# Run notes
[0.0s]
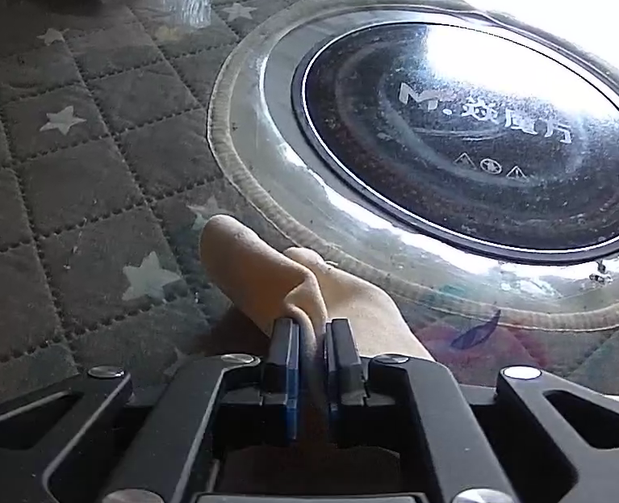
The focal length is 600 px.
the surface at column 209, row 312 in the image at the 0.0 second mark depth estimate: 23 cm.
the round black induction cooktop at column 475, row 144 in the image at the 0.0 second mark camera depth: 33 cm.
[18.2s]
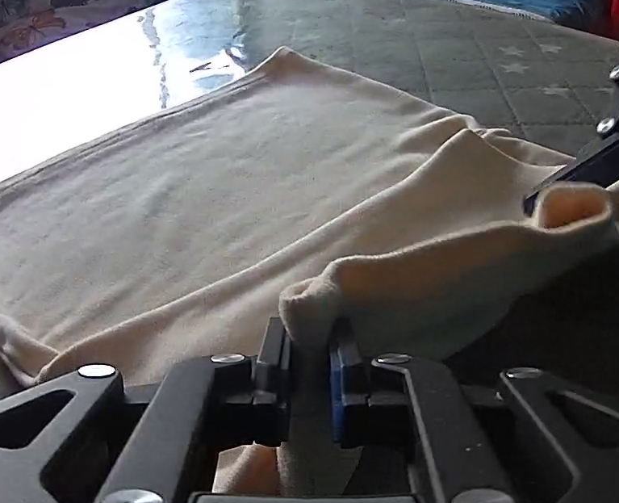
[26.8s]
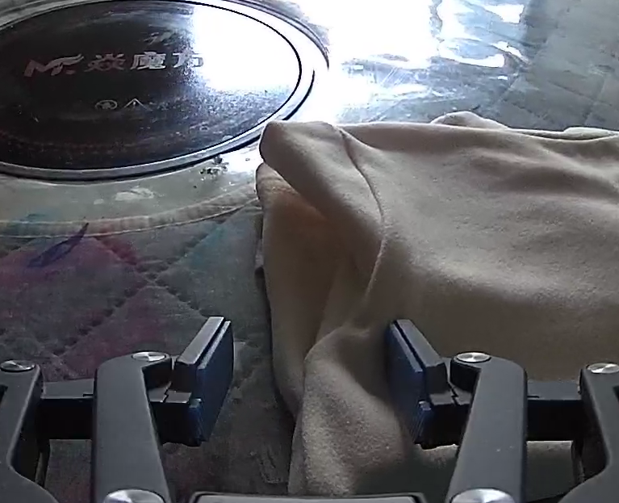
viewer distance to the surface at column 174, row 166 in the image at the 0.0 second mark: 28 cm.
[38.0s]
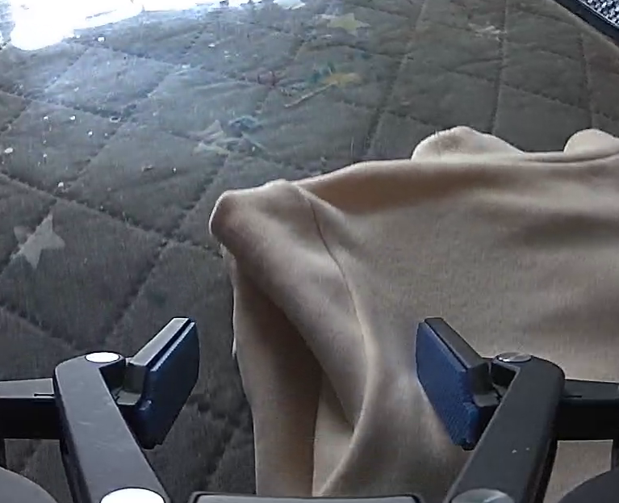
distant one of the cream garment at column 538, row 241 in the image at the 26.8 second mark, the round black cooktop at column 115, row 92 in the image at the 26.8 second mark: The round black cooktop.
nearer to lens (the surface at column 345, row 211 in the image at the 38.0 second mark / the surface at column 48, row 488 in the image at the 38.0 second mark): The surface at column 48, row 488 in the image at the 38.0 second mark.
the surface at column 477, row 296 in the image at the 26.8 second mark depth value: 18 cm.
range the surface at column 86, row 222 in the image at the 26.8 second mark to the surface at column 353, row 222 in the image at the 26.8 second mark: 11 cm.
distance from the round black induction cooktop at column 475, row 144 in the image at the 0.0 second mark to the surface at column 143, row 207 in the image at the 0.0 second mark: 19 cm.
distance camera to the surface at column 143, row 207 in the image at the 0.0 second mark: 26 cm.
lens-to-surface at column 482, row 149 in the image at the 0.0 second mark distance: 33 cm.
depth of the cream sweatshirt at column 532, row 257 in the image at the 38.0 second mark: 19 cm.
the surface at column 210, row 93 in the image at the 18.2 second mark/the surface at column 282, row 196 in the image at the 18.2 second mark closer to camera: The surface at column 282, row 196 in the image at the 18.2 second mark.
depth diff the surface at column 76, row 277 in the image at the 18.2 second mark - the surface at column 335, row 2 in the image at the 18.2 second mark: -33 cm.
